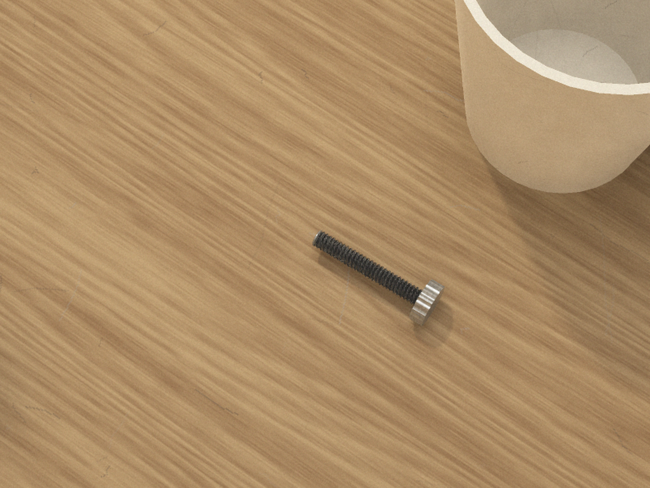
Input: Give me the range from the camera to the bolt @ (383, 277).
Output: roughly 42.6 cm
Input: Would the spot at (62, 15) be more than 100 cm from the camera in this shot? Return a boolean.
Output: false
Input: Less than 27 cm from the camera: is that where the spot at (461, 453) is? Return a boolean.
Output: false
